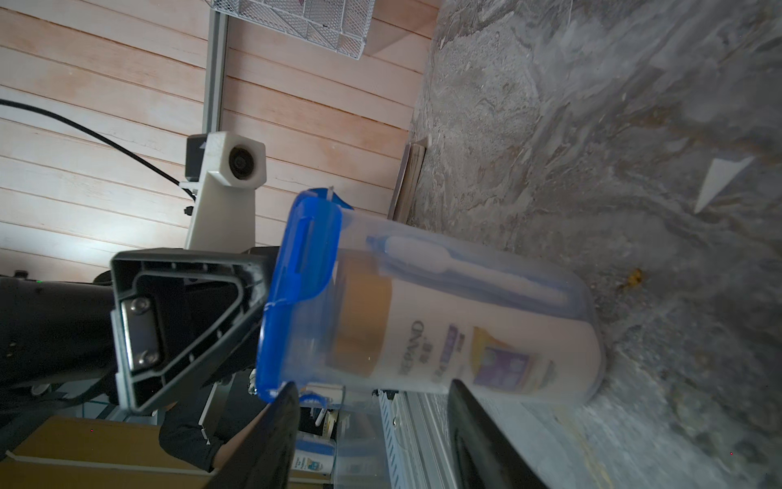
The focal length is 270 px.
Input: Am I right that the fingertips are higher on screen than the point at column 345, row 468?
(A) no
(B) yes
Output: B
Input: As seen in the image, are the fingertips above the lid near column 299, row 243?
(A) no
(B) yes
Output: A
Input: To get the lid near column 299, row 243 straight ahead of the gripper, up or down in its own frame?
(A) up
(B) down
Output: A
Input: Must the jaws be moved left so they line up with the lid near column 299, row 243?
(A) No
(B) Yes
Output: B
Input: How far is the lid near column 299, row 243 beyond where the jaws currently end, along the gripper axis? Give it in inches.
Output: 0.7 in
